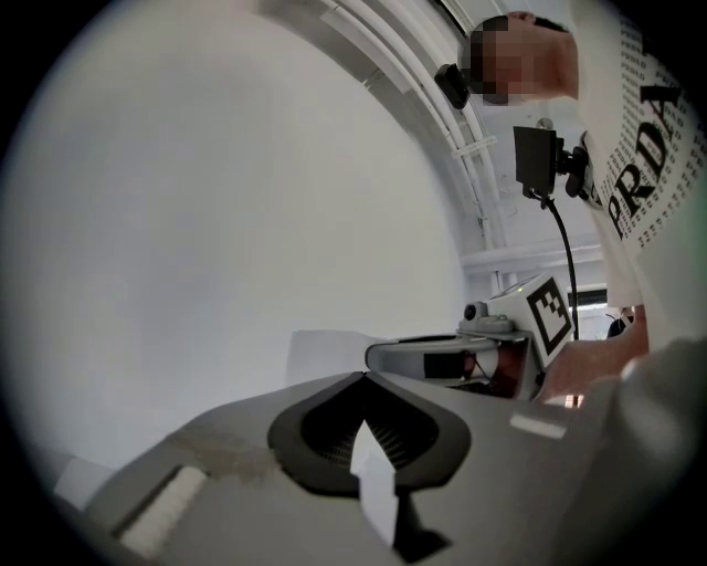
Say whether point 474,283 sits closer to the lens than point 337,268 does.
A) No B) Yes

A

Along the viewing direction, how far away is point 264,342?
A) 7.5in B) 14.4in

B

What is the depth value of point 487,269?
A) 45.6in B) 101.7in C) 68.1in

C

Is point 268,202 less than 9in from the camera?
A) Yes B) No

B

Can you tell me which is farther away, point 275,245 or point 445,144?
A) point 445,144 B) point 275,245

A

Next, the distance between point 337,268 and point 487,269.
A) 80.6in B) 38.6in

A

